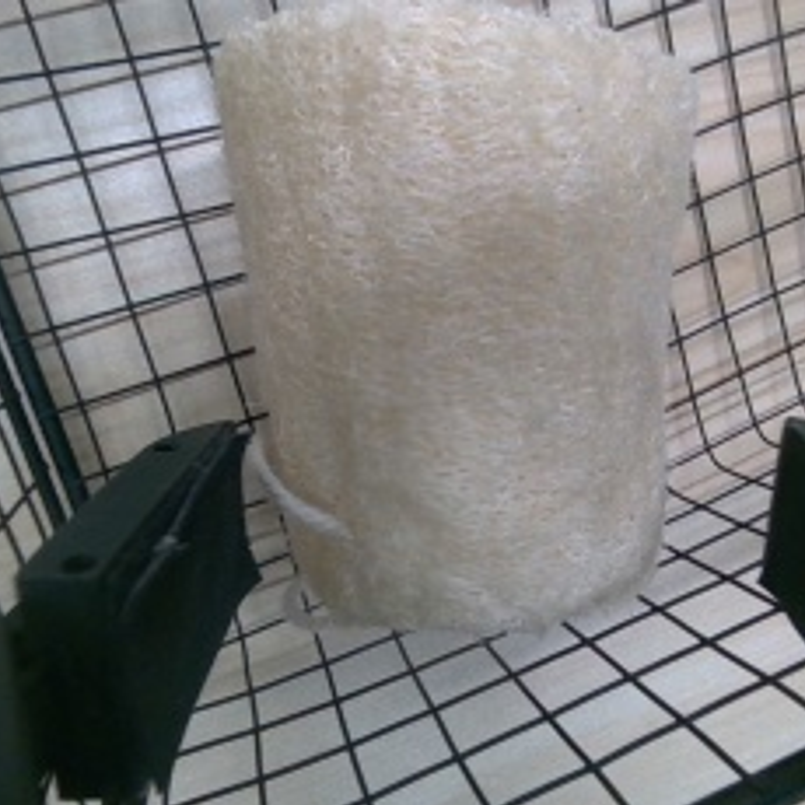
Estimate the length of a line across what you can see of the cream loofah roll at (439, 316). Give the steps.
Real size ≈ 5.1 cm
Edge pixels: (253, 316), (666, 316)
Apparent size = 666 - 253 = 413 px
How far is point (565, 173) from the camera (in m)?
0.083
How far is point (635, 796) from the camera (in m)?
0.181
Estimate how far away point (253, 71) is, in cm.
8.4
